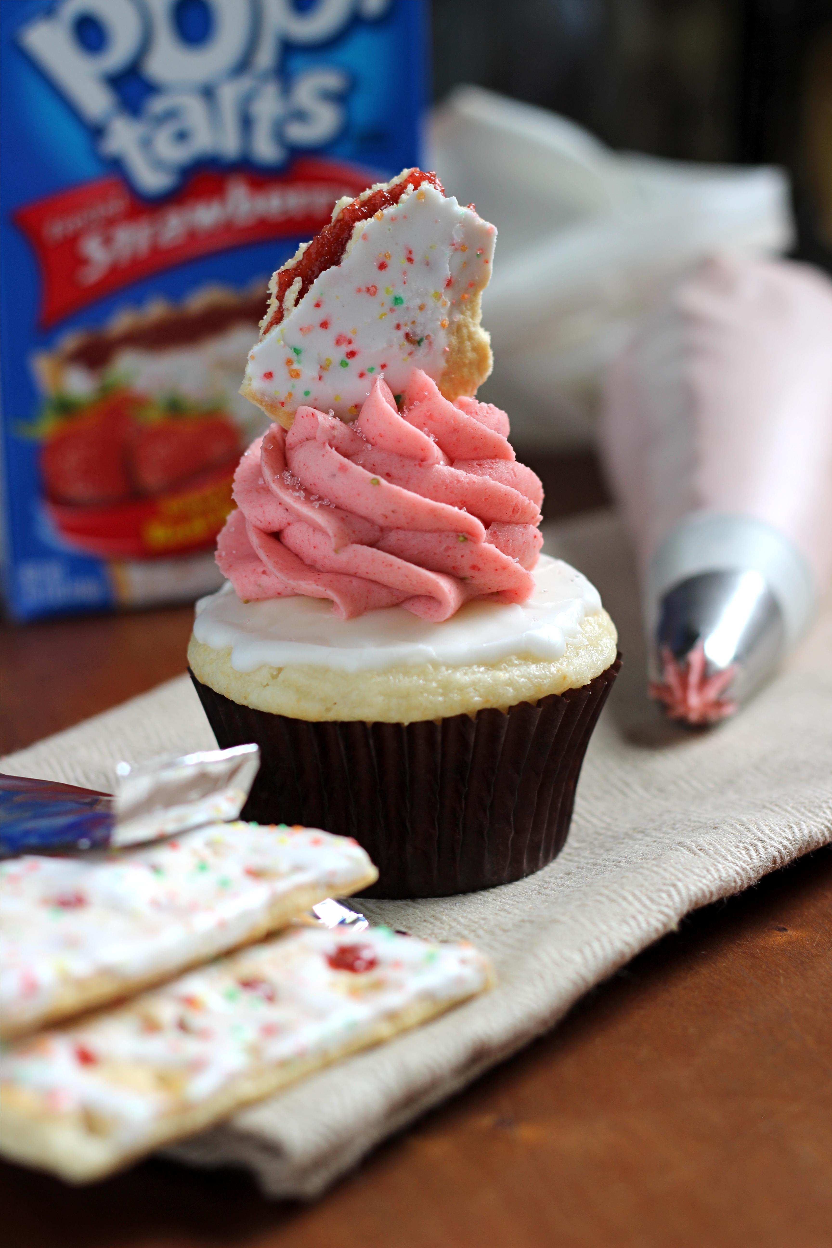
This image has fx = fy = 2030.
Jaw opening for the pink frosting swirl? Tell me briefly.
Best guess: 51 mm.
